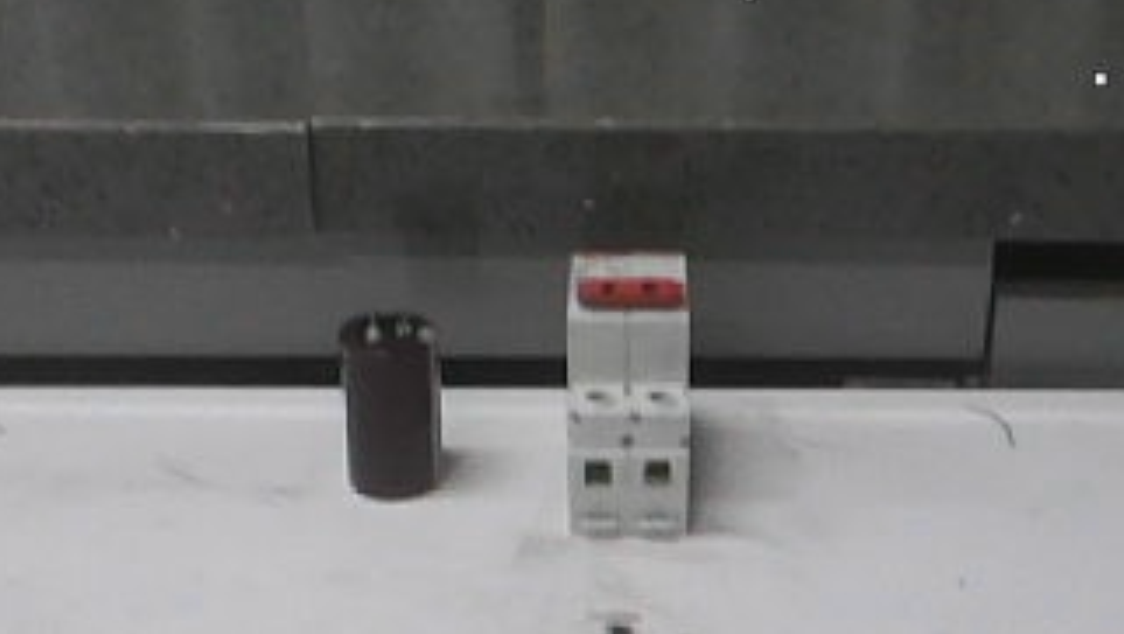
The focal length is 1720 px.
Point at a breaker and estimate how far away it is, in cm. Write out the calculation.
Position in the image: (632, 295)
Endpoints: (628, 253), (628, 534)
Span in the image = 534 - 253 = 281 px
Actual span ≈ 8.4 cm
Depth = focal length × actual span / span in the image = 1720 × 8.4 / 281 = 51.4 cm
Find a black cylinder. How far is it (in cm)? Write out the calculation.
Position in the image: (390, 352)
Endpoints: (385, 316), (398, 498)
Span in the image = √((398 - 385)² + (498 - 316)²) = 182 px
Actual span ≈ 5.6 cm
Depth = focal length × actual span / span in the image = 1720 × 5.6 / 182 = 52.9 cm
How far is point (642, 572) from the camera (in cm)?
49.4
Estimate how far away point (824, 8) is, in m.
0.672
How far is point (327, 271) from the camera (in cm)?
58.9
